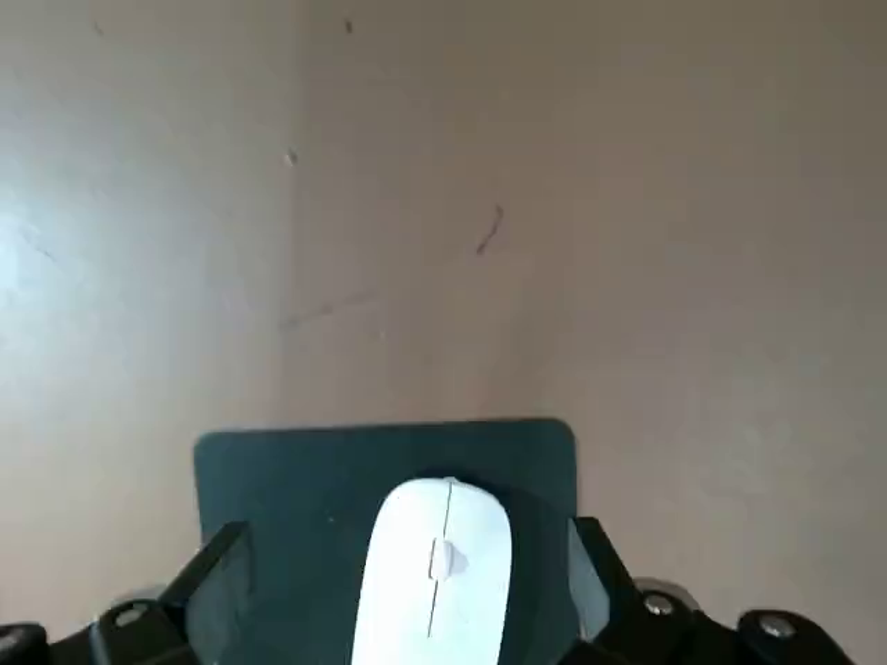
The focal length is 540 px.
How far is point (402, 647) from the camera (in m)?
0.207
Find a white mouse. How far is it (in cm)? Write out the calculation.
Position in the image: (438, 557)
Endpoints: (364, 566), (507, 584)
Span in pixels = sqrt((507 - 364)**2 + (584 - 566)**2) = 144 px
Actual span ~ 5.6 cm
Distance from the camera = focal length * actual span / span in pixels = 540 * 5.6 / 144 = 21.0 cm
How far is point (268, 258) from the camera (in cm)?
22.0
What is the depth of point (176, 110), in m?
0.216
